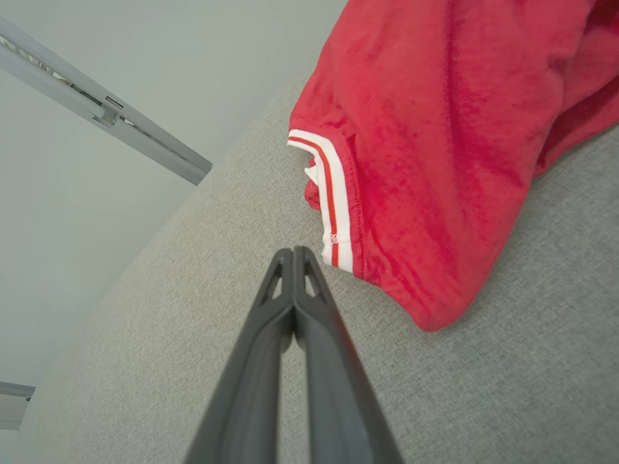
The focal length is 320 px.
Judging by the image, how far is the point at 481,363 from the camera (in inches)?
5.98

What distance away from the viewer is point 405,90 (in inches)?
6.37

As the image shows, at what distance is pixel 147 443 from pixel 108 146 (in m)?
0.621

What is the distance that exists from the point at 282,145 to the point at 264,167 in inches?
1.14

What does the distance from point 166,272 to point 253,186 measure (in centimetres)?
15.6

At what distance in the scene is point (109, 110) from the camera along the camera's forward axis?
62.4 cm

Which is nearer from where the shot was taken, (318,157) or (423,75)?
(423,75)

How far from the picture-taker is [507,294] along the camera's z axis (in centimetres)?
15.7

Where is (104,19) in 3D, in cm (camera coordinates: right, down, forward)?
(-37.1, -38.6, 53.5)

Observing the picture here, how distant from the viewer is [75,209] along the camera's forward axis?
711 mm

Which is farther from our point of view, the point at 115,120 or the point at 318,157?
the point at 115,120

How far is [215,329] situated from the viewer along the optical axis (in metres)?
0.265

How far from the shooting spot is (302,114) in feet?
0.875

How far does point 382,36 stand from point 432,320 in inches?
6.18

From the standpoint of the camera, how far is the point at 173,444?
24.0 cm

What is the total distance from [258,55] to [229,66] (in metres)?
0.065

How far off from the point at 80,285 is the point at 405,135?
986 mm

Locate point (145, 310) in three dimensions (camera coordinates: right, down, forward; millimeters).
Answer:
(-193, 93, 361)

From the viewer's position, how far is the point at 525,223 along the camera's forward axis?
165mm

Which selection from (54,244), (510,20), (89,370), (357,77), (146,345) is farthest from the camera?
(54,244)

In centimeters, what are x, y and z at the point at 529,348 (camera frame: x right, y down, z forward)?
(9.5, 5.1, 14.5)

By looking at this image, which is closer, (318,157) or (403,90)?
(403,90)

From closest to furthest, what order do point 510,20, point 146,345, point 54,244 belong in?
1. point 510,20
2. point 146,345
3. point 54,244
